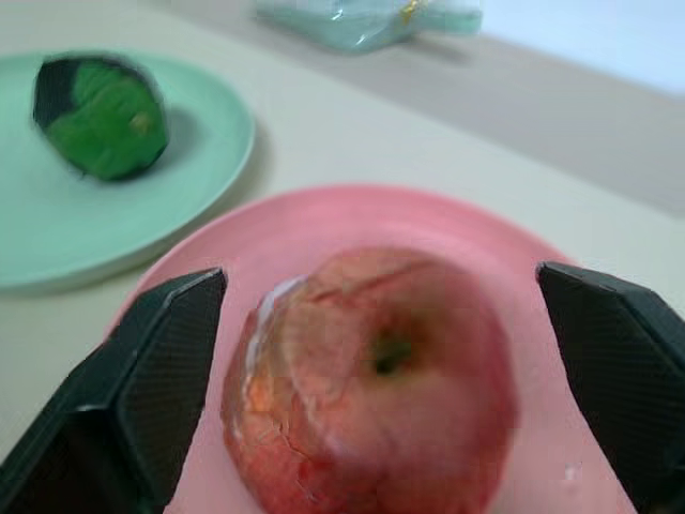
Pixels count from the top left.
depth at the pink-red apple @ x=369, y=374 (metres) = 0.102
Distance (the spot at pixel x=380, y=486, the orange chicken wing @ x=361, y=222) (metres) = not in the image
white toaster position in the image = no white toaster visible
